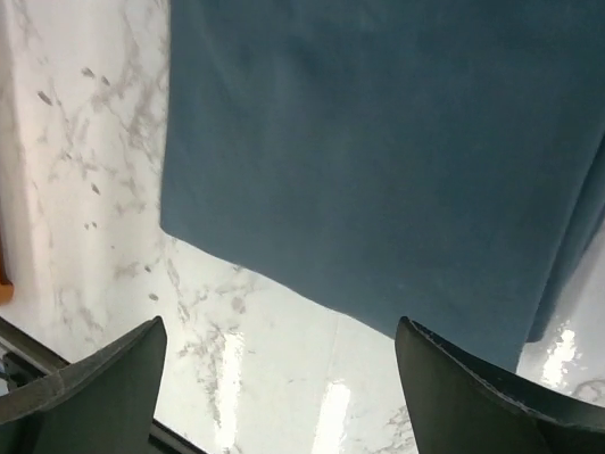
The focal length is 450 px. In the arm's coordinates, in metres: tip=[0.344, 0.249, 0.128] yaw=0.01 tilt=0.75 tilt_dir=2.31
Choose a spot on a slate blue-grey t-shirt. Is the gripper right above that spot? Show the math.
Slate blue-grey t-shirt: at (420, 157)
Spot straight below the gripper: (389, 251)
Offset right in the image ~ 0.010 m
Offset up in the image ~ 0.049 m
Image right, in the arm's axes = (cos(yaw), sin(yaw)) = (cos(0.01), sin(0.01)) = (1.000, 0.010)
Image up, in the arm's axes = (-sin(yaw), cos(yaw)) = (-0.010, 1.000)
Move = offset right * image right + offset up * image up = 0.010 * (1.000, 0.010) + 0.049 * (-0.010, 1.000) = (0.010, 0.049) m
Goal = tip + move = (0.344, 0.249) + (0.010, 0.049) = (0.354, 0.298) m
Length of the move = sqrt(0.010**2 + 0.049**2) = 0.050 m
Lined up (within 0.02 m)? 0.050 >= 0.02, so no
